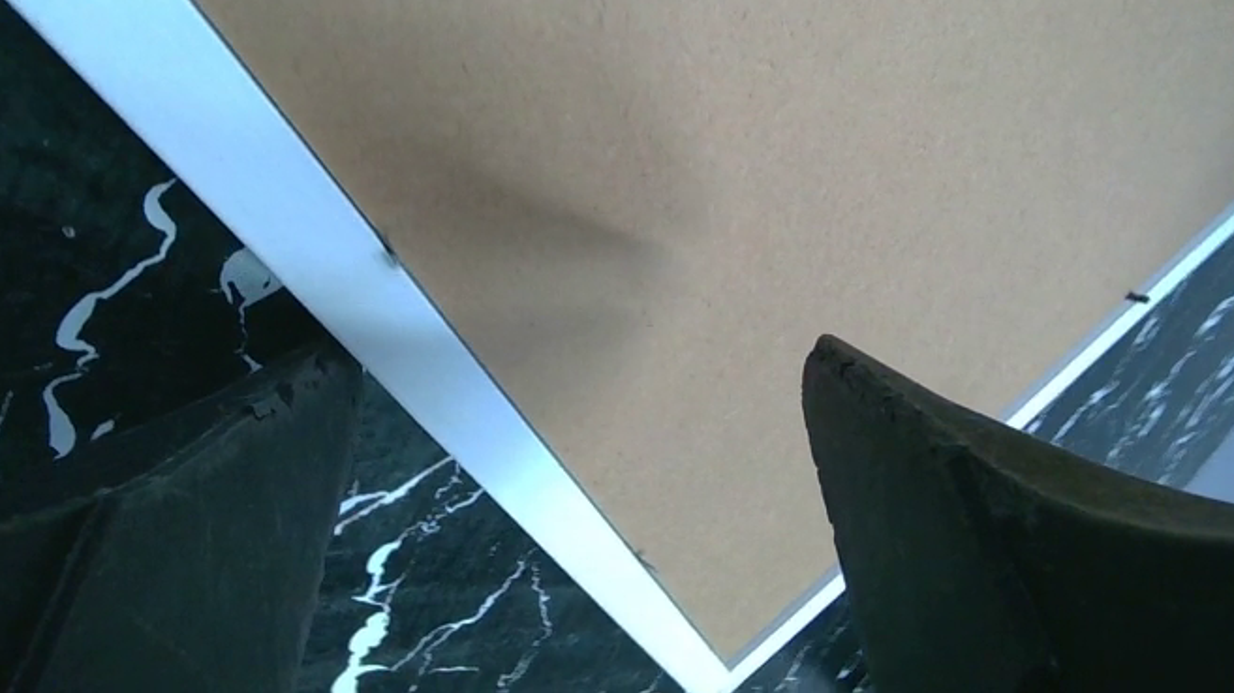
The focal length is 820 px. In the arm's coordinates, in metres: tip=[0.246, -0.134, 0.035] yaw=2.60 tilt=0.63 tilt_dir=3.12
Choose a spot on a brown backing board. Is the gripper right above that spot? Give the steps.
Brown backing board: pixel (755, 70)
Spot straight below the gripper: (526, 292)
Gap right in the image ≈ 0.054 m
Gap up in the image ≈ 0.036 m
Image right, in the arm's axes = (cos(yaw), sin(yaw)) = (cos(2.60), sin(2.60)) = (-0.857, 0.516)
Image up, in the arm's axes = (-sin(yaw), cos(yaw)) = (-0.516, -0.857)
Move = gap right × image right + gap up × image up = 0.054 × (-0.857, 0.516) + 0.036 × (-0.516, -0.857) = (-0.065, -0.003) m
New position = tip + move = (0.246, -0.134) + (-0.065, -0.003) = (0.181, -0.137) m
Length of the move = √((-0.065)² + (-0.003)²) = 0.065 m
Lined up (within 0.02 m)? 0.065 ≥ 0.02, so no
